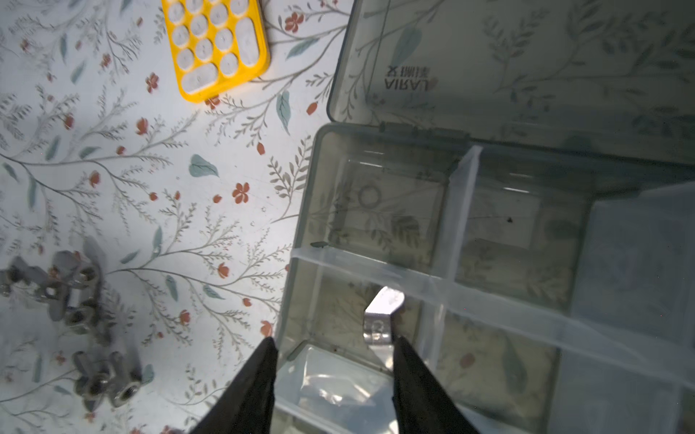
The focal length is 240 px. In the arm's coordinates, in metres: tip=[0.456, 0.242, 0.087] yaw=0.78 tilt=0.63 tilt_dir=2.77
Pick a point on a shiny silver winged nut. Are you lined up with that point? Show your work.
Shiny silver winged nut: at (381, 319)
Going straight down, the gripper lands at: (363, 303)
Offset right in the picture ≈ 0.014 m
Offset up in the picture ≈ -0.004 m
Picture right, in the arm's axes = (cos(yaw), sin(yaw)) = (cos(0.78), sin(0.78)) = (0.711, 0.703)
Picture up, in the arm's axes = (-sin(yaw), cos(yaw)) = (-0.703, 0.711)
Move = offset right * picture right + offset up * picture up = 0.014 * (0.711, 0.703) + (-0.004) * (-0.703, 0.711) = (0.013, 0.007) m
Target = tip + move = (0.456, 0.242) + (0.013, 0.007) = (0.469, 0.249) m
Length of the move = sqrt(0.013^2 + 0.007^2) = 0.015 m
Lined up (within 0.02 m)? 0.015 < 0.02, so yes
